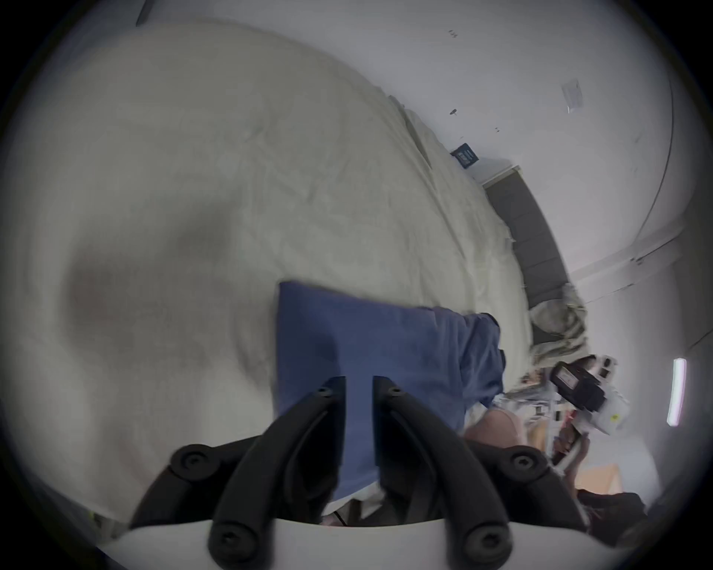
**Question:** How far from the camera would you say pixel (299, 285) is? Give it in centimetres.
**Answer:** About 15.4 centimetres

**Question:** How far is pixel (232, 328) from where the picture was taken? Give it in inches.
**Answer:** About 4.6 inches

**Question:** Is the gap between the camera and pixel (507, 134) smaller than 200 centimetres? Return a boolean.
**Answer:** True

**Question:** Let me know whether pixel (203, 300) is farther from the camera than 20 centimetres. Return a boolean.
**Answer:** False

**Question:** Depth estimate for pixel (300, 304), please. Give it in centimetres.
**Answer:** About 15.2 centimetres

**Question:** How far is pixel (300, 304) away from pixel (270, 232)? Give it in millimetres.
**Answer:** About 61 millimetres

